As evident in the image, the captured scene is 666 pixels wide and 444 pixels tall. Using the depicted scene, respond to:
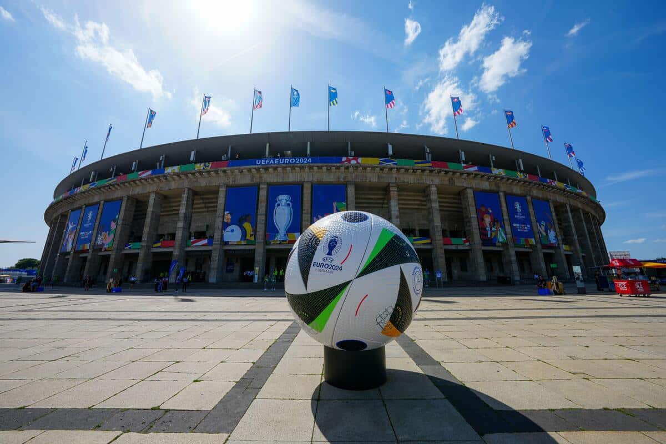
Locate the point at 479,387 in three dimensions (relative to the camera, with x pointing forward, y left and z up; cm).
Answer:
(346, -209, -235)

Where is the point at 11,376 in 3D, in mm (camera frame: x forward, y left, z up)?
(4000, 5291, -2543)

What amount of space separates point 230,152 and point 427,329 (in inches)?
1274

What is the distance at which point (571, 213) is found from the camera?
38688 millimetres

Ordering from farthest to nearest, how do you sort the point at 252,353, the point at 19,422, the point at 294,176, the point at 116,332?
the point at 294,176, the point at 116,332, the point at 252,353, the point at 19,422

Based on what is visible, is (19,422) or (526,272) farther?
(526,272)

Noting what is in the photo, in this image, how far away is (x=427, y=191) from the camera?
30672 millimetres

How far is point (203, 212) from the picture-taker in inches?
1299

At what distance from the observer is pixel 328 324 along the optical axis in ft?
10.3

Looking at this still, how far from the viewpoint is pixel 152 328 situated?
7562 millimetres

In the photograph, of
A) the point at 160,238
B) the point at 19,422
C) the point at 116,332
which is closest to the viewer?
the point at 19,422

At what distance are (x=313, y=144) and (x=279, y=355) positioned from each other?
103 feet

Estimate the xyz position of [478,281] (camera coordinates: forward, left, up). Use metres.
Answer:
(27.45, -16.45, -6.74)

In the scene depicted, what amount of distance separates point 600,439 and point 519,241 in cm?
3452

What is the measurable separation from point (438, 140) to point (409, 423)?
3539 centimetres

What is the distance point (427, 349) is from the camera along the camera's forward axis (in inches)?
207

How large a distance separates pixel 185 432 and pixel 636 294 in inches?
991

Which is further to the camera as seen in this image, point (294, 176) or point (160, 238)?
point (160, 238)

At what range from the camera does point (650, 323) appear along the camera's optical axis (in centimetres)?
761

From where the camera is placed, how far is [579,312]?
9.73m

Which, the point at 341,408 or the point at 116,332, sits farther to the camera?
the point at 116,332

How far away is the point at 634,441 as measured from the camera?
230 cm

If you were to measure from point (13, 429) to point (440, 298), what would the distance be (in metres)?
16.6
